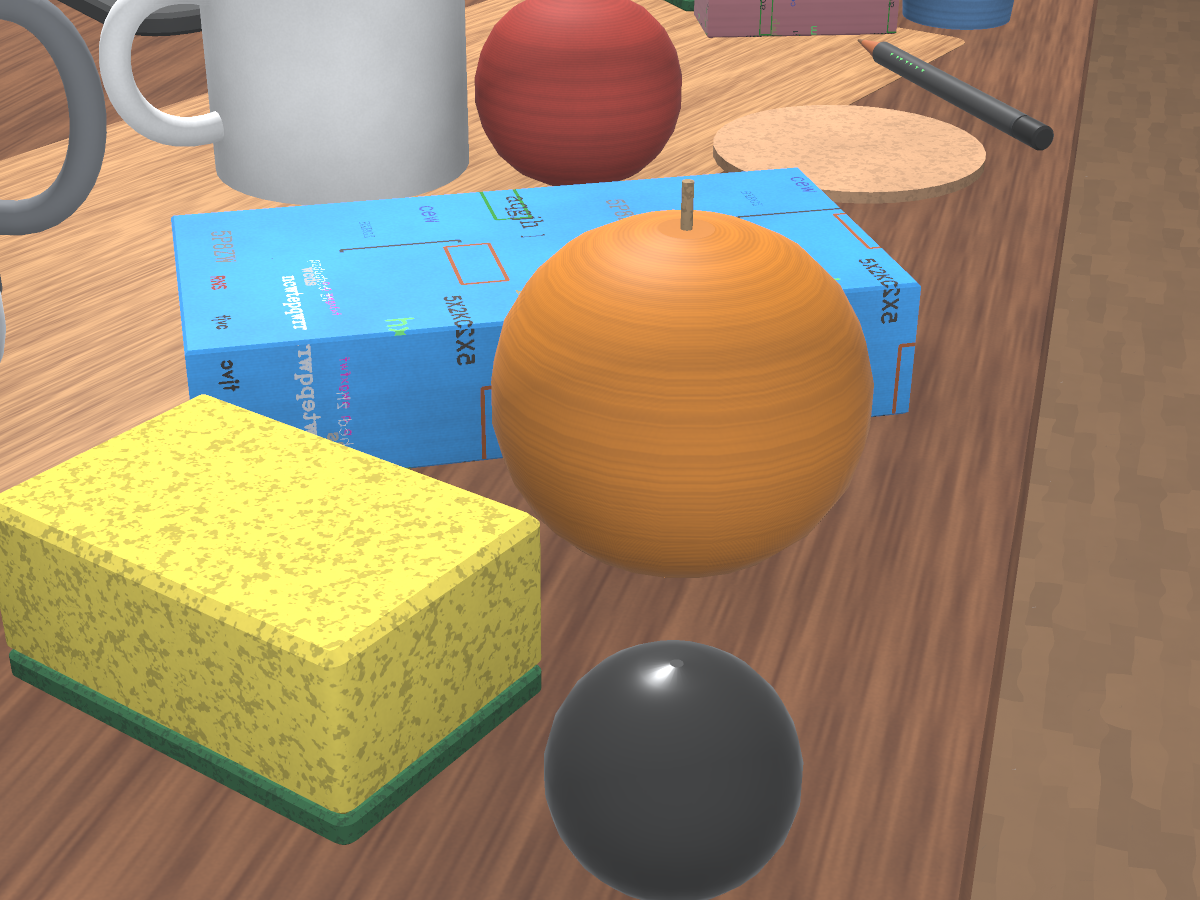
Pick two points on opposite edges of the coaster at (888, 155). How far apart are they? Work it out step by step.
Actual size ≈ 9.5 cm
Opposite edges: (713, 148), (984, 159)
Apparent size = √((984 - 713)² + (159 - 148)²) = 271 px
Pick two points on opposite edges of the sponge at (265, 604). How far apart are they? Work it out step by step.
Actual size ≈ 7.0 cm
Opposite edges: (203, 774), (326, 439)
Apparent size = √((326 - 203)² + (774 - 439)²) = 357 px
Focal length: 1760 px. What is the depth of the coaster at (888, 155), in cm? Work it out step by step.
Depth = focal length · actual size / apparent size = 1760 · 9.5 / 271 = 61.7 cm
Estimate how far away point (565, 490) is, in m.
0.353
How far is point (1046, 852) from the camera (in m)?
1.200
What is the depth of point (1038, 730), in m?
1.319
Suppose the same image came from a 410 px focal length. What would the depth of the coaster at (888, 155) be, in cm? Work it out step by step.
Depth = focal length · actual size / apparent size = 410 · 9.5 / 271 = 14.4 cm
